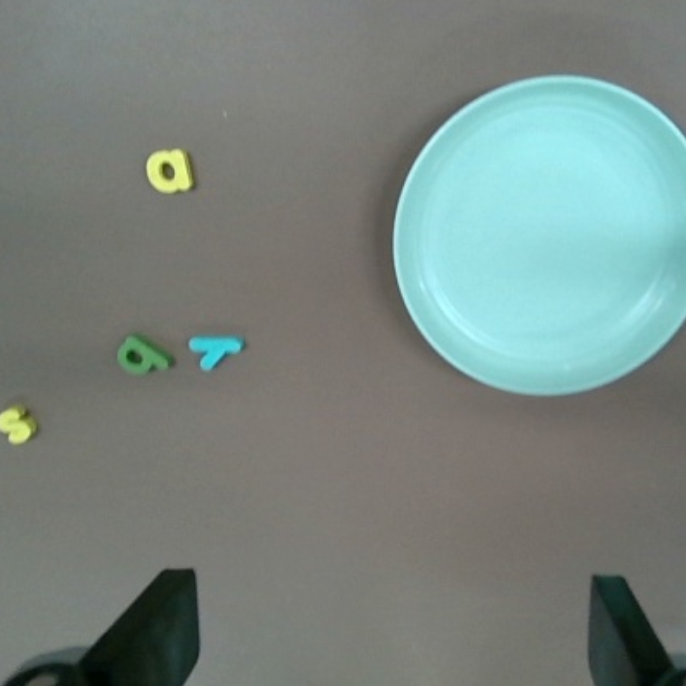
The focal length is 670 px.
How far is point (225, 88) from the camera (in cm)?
40.5
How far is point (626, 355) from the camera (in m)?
0.445
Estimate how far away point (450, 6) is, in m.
0.391
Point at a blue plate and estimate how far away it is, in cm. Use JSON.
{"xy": [552, 234], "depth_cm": 43.3}
